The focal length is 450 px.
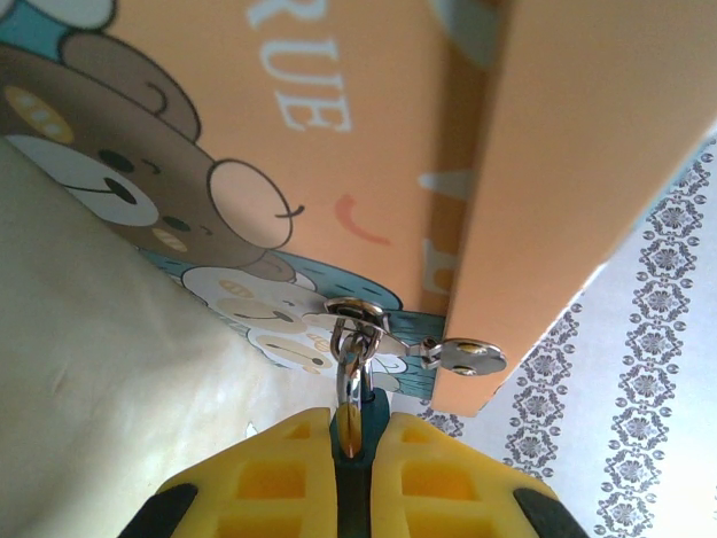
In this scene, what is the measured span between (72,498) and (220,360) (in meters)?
0.051

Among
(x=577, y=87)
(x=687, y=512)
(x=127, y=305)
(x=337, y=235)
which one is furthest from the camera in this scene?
(x=687, y=512)

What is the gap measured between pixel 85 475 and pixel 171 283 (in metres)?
0.040

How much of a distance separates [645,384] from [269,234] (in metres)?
0.713

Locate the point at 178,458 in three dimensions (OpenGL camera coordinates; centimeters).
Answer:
(-4.6, -4.8, -11.3)

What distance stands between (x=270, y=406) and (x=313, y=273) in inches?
4.44

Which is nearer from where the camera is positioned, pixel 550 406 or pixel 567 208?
pixel 567 208

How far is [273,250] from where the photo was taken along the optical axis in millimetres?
70

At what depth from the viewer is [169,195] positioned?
0.201 ft

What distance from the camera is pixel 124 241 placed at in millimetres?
83

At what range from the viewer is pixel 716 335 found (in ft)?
2.007

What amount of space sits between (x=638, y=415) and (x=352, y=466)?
695mm

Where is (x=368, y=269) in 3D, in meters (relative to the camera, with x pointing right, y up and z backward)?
(0.002, 0.000, -0.067)

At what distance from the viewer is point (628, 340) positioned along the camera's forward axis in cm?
63.3

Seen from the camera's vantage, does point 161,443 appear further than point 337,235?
Yes

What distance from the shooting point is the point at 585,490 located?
0.628 meters

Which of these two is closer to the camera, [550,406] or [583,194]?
[583,194]

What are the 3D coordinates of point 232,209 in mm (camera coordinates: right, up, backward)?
(-17, 8, -61)

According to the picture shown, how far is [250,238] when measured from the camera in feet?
0.223

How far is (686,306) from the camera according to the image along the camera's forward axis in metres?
0.622

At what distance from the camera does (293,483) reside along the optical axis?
71mm

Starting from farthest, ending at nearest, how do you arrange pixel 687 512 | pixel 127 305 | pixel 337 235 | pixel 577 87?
pixel 687 512
pixel 127 305
pixel 337 235
pixel 577 87
